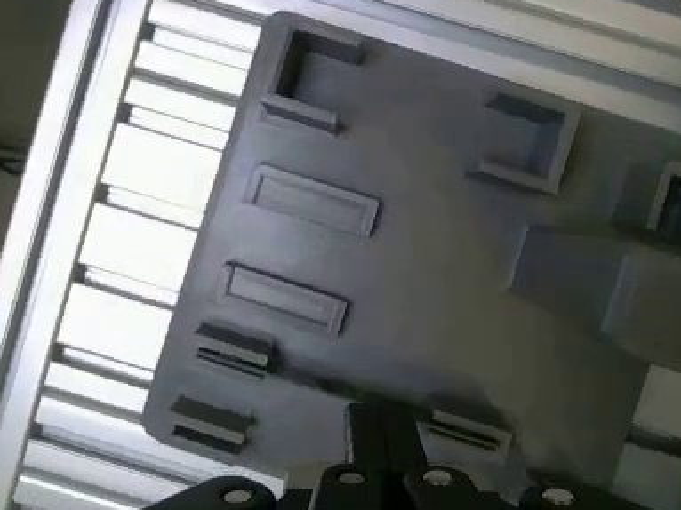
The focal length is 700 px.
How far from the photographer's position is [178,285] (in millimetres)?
331

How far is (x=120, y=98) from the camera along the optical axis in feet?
1.07

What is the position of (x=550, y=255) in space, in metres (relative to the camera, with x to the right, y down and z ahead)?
(0.080, 0.000, 0.271)

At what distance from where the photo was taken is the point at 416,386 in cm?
32.9

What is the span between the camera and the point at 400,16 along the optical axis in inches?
12.71

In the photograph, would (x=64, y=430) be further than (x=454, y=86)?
Yes

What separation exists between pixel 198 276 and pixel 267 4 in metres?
0.13

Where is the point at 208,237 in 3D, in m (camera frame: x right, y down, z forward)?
(-0.061, -0.009, 0.323)

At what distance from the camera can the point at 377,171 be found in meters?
0.32

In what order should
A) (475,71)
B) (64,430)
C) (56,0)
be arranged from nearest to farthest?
1. (475,71)
2. (64,430)
3. (56,0)

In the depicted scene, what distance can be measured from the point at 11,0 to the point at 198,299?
1050 millimetres

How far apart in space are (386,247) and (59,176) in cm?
16.1

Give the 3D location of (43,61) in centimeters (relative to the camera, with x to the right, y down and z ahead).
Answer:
(-50.1, -32.7, 114.7)

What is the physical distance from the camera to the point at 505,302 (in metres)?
0.33

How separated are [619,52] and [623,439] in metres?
0.18

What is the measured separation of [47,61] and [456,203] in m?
1.04

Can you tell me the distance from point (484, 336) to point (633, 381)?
7.4 cm

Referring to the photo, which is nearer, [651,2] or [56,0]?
[651,2]

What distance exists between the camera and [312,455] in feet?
1.09

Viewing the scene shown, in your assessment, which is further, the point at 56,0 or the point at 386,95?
the point at 56,0

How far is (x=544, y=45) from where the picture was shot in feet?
1.06

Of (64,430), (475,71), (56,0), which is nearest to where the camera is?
(475,71)

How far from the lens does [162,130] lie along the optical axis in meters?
0.33
